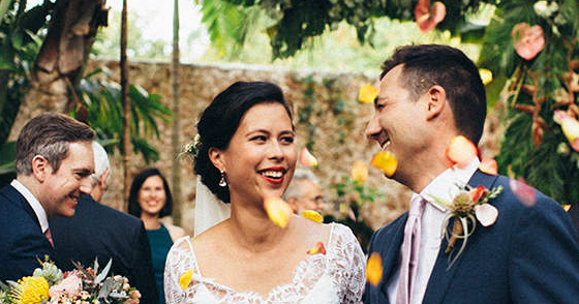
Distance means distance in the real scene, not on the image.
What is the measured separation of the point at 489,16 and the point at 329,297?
453 centimetres

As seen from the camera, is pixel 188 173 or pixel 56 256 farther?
pixel 188 173

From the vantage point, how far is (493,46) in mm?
4475

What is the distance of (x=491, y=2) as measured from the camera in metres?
4.64

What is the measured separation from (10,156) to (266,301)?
2.94m

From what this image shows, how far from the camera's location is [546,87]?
4.25 metres

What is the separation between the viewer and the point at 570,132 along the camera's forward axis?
4101 mm

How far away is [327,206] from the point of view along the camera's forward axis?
8.09 metres

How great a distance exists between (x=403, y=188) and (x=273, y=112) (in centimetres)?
655

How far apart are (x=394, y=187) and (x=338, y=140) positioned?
106 centimetres

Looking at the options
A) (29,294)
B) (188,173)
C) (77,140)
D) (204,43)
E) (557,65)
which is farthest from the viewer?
(204,43)

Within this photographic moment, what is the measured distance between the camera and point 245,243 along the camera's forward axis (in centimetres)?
244

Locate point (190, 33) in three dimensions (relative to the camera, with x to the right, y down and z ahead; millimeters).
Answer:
(-2688, -3219, 17087)

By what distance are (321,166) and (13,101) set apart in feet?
12.9

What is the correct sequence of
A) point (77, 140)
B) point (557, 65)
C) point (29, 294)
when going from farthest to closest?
point (557, 65)
point (77, 140)
point (29, 294)

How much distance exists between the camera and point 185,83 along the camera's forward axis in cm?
786

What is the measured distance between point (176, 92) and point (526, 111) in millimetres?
3782

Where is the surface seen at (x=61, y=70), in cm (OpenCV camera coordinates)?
(-167, -59, 460)

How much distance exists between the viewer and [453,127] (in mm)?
1832

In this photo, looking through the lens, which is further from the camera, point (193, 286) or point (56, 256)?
point (56, 256)

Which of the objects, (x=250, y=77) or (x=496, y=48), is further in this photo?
(x=250, y=77)

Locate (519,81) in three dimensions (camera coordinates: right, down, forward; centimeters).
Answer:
(164, -50, 446)

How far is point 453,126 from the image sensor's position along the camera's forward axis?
183cm
